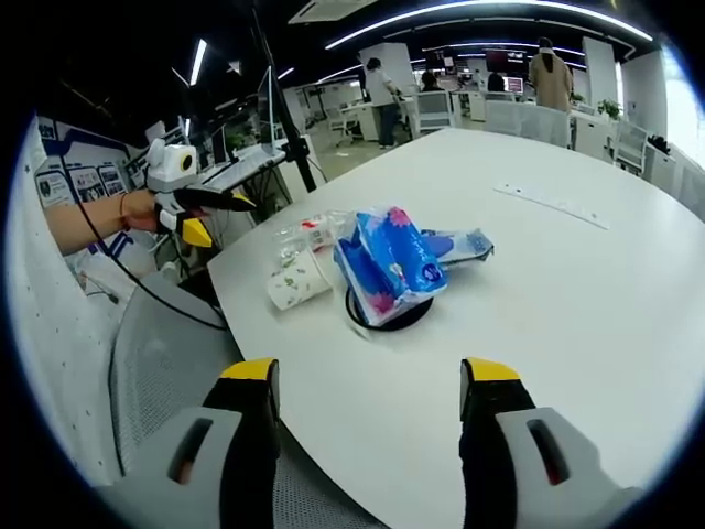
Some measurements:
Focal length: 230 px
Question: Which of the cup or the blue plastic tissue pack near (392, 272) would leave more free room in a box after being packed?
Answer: The cup

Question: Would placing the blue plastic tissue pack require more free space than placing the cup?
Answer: Yes

